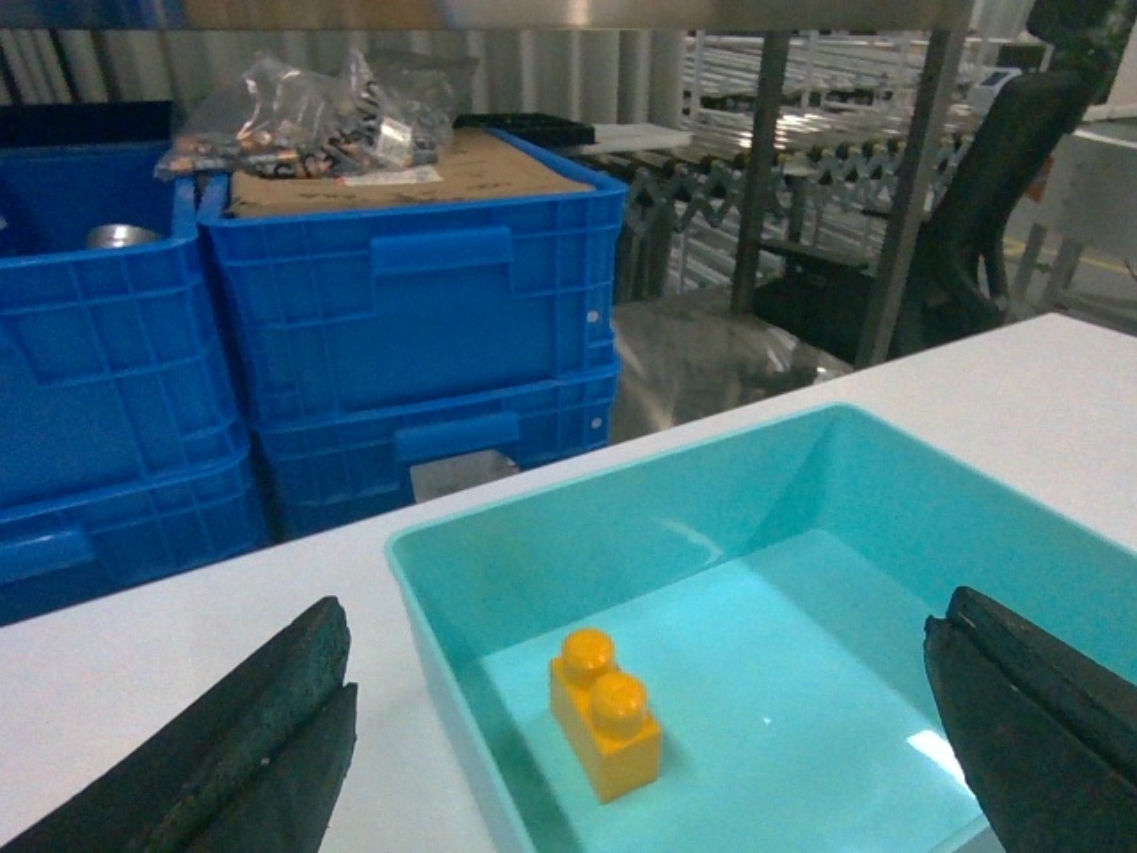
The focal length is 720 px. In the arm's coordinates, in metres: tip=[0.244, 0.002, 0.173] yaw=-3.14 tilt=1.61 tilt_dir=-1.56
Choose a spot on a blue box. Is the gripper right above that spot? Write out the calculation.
Blue box: at (436, 596)
Where the gripper would land: below the image
Error right in the image ≈ -0.087 m
Error up in the image ≈ 0.215 m
Image right, in the arm's axes = (cos(yaw), sin(yaw)) = (cos(-3.14), sin(-3.14)) = (-1.000, -0.002)
Image up, in the arm's axes = (-sin(yaw), cos(yaw)) = (0.002, -1.000)
Move = error right × image right + error up × image up = -0.087 × (-1.000, -0.002) + 0.215 × (0.002, -1.000) = (0.087, -0.215) m
Target = tip + move = (0.244, 0.002) + (0.087, -0.215) = (0.331, -0.213) m
Distance to move = √(0.087² + (-0.215)²) = 0.232 m
Lined up (within 0.02 m)? 0.232 ≥ 0.02, so no
